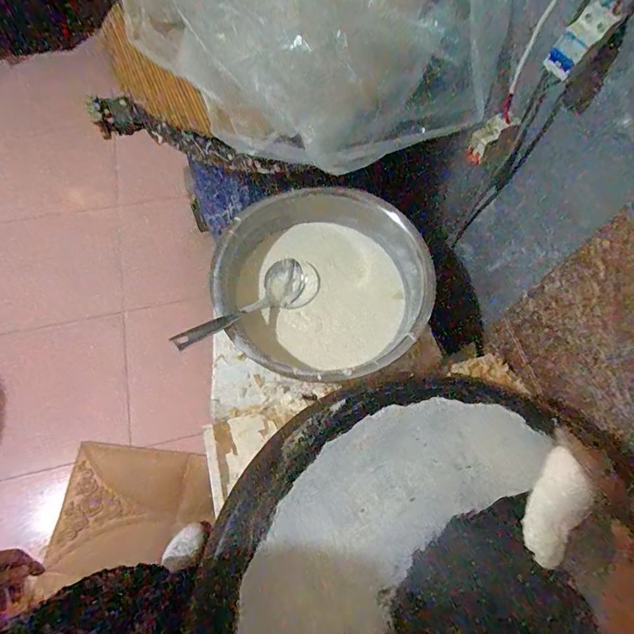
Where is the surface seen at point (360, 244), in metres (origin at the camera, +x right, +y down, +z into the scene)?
(0.090, -0.150, 0.818)

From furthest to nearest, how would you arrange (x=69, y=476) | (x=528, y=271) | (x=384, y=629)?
(x=69, y=476) > (x=528, y=271) > (x=384, y=629)

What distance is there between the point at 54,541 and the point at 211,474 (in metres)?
0.701

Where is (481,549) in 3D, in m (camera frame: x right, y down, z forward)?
(0.172, 0.244, 0.416)

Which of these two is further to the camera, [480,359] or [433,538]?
[480,359]

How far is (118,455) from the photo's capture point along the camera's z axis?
3.806ft

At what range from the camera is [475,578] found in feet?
1.321

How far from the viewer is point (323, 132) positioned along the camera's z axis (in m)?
0.752

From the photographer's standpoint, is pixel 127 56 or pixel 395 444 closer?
pixel 395 444

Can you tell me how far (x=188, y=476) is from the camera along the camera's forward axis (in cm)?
113.0

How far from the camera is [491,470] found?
1.496 feet

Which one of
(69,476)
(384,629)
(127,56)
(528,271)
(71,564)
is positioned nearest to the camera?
(384,629)

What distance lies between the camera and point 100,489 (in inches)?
43.88

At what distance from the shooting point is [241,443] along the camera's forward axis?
2.345ft

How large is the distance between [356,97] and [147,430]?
3.474ft

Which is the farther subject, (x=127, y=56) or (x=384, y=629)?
(x=127, y=56)

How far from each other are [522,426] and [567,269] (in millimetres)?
271

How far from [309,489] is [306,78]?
0.642 meters

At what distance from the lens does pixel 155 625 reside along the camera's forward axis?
0.505 m

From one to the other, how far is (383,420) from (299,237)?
1.516 feet

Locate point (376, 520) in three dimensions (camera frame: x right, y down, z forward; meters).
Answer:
(0.064, 0.219, 0.428)

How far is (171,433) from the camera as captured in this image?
1.204 meters

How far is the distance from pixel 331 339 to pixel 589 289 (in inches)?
16.75
